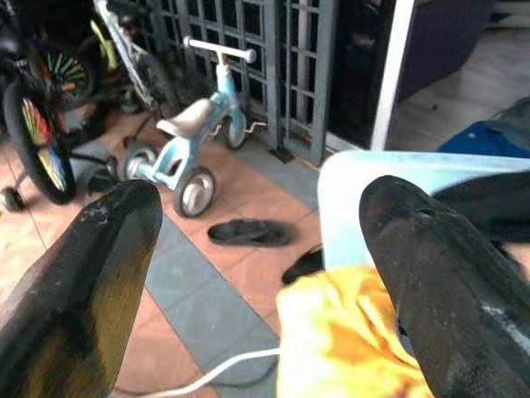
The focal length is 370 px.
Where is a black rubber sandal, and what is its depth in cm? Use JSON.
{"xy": [236, 233], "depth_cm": 107.7}
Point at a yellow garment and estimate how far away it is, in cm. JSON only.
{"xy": [342, 350], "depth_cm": 23.6}
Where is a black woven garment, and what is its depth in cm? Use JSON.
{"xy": [458, 293], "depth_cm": 6.3}
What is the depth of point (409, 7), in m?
0.910
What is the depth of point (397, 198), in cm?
8.6
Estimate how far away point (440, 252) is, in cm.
6.7
